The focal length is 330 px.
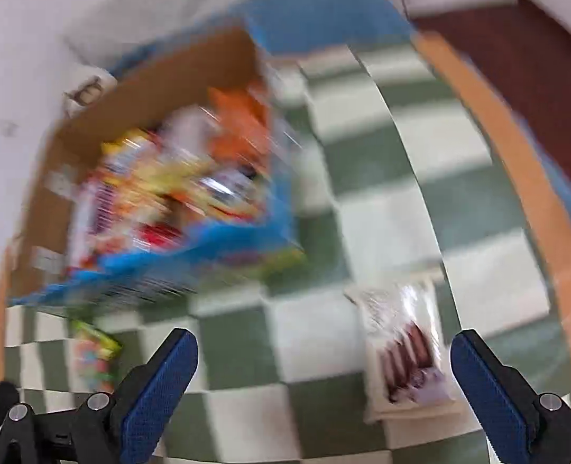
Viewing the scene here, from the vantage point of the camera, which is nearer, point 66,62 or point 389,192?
point 389,192

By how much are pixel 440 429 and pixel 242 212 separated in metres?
0.222

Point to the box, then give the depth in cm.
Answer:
[156, 78], 33.0 cm

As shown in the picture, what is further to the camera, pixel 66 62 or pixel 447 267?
pixel 66 62

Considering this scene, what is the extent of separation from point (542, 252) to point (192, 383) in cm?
32.8

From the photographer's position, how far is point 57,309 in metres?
0.290

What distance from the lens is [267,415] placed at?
0.252 meters

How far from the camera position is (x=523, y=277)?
0.191m

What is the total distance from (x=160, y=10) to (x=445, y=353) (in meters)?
1.775

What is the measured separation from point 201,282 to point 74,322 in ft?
0.795

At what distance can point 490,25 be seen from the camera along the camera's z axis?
1.188 m

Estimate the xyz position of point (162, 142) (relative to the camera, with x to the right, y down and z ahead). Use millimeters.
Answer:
(-147, -105, 357)

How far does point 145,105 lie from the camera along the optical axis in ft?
1.180

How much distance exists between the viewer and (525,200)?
20.9 centimetres

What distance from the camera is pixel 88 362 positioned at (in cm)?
33.3

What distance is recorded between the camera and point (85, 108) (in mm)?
344

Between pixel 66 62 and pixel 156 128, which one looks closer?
pixel 156 128

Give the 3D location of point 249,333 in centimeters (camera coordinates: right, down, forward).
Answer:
(-3.4, 9.0, 28.2)

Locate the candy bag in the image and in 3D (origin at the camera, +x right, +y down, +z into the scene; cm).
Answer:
(95, 355), at (-23.5, 14.7, 33.0)
